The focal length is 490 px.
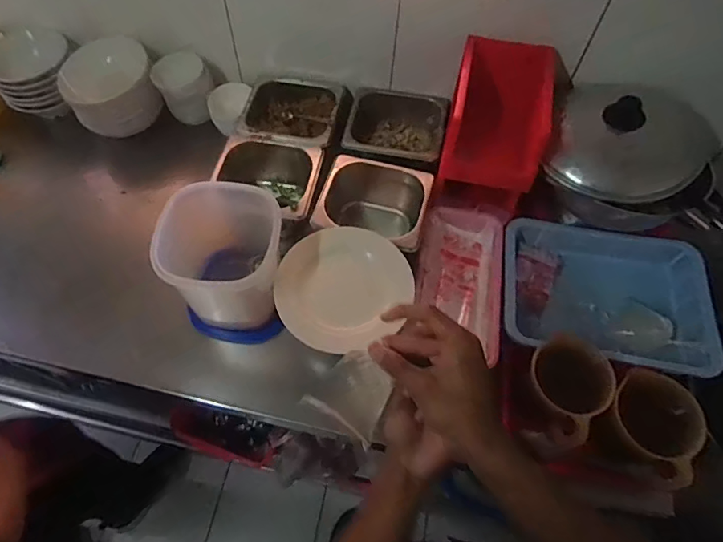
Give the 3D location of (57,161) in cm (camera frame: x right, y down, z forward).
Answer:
(-66.5, -24.0, 103.2)

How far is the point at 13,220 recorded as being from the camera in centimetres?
95.6

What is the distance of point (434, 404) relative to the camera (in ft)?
1.419

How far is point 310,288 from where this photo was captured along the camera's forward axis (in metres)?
0.696

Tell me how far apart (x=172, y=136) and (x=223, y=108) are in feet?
0.992

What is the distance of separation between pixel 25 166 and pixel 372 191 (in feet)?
2.420

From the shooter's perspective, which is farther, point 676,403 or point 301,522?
point 301,522

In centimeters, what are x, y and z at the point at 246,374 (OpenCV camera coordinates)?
(-20.8, 18.7, 87.6)

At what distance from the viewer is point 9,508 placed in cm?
50.1

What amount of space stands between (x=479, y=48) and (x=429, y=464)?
613 millimetres

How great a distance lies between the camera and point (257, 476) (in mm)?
1373

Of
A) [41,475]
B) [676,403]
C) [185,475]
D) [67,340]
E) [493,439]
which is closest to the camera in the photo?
[493,439]

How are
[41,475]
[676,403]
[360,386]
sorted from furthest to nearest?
[41,475] → [676,403] → [360,386]

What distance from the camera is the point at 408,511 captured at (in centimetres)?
49.3

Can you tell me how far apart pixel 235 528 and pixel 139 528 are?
268 millimetres

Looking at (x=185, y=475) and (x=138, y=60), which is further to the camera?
(x=185, y=475)

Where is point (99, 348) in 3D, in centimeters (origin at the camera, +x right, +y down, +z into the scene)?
(-56.2, 16.6, 102.0)

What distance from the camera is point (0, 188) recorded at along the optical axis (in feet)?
3.098

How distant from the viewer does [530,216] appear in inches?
34.11

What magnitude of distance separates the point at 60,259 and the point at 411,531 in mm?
921

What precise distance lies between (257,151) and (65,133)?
0.471 meters

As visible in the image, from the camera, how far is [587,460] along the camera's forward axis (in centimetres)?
68.5

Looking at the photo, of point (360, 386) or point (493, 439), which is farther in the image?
point (360, 386)
